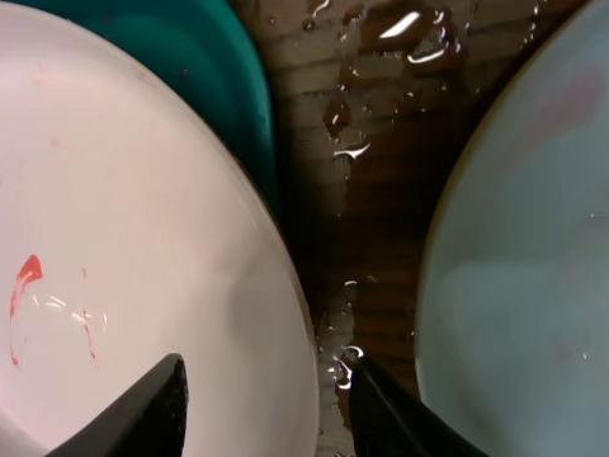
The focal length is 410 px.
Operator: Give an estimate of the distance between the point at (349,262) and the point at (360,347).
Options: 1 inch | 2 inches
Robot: 1 inch
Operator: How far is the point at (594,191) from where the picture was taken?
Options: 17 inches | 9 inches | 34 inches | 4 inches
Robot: 4 inches
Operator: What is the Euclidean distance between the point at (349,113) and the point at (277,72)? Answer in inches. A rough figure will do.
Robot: 1 inch.
